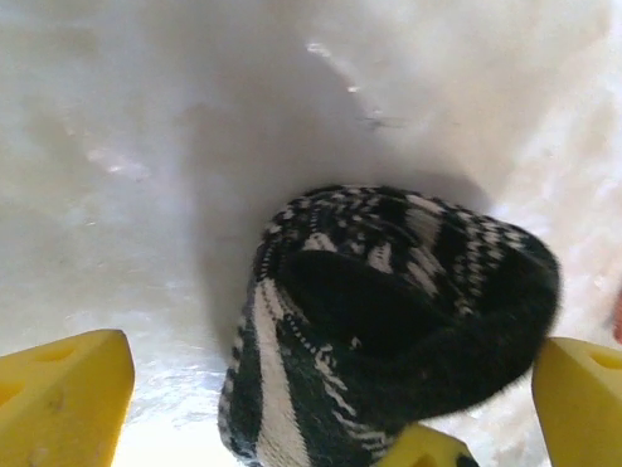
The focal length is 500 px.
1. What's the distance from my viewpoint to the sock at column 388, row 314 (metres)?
0.089
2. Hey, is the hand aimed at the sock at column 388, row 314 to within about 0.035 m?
yes
